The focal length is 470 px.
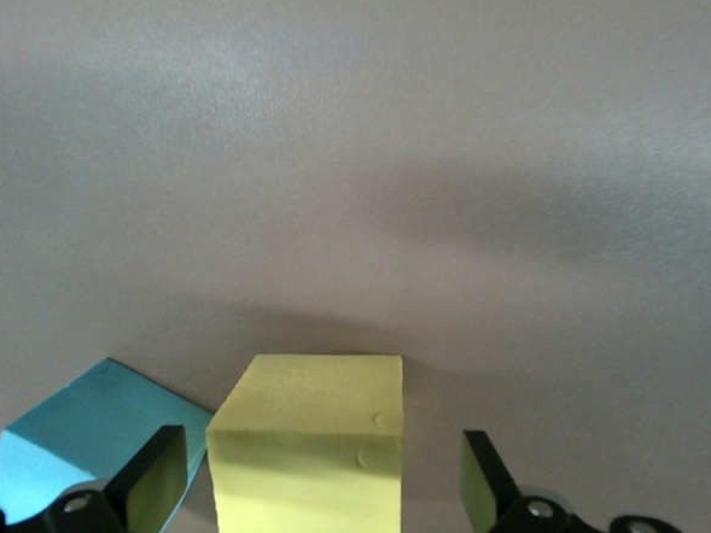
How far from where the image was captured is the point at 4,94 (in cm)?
18.8

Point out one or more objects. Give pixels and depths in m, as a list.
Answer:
- light blue block (79, 431): 0.174 m
- yellow block (314, 449): 0.148 m

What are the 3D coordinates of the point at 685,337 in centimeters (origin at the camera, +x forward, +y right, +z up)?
(18.5, 13.2, -2.8)

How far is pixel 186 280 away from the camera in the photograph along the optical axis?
7.91 inches

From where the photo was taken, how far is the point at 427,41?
0.169 m

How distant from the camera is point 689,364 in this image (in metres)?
0.188

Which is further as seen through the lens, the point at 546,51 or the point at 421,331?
the point at 421,331

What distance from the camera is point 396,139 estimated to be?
178 mm

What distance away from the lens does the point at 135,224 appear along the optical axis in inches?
7.75

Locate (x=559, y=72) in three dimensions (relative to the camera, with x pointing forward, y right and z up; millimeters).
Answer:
(167, 73, 69)

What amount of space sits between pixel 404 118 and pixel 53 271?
16.6 cm

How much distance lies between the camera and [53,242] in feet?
0.664

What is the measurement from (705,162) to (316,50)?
147 mm

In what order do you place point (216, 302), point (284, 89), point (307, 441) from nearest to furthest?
point (307, 441), point (284, 89), point (216, 302)

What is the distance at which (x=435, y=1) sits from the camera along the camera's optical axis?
166mm

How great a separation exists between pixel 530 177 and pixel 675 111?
5.3 cm

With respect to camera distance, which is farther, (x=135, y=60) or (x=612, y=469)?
(x=612, y=469)

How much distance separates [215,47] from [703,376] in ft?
0.763
